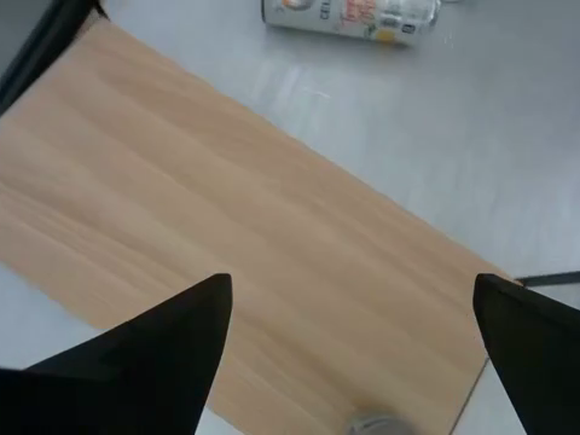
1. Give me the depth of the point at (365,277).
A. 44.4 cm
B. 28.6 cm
B.
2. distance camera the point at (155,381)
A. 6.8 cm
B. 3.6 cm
A.
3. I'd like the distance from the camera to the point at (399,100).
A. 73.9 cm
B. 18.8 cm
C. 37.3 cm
C.
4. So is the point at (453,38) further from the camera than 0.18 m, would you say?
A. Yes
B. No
A.
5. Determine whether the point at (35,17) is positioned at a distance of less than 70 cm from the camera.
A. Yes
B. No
A.
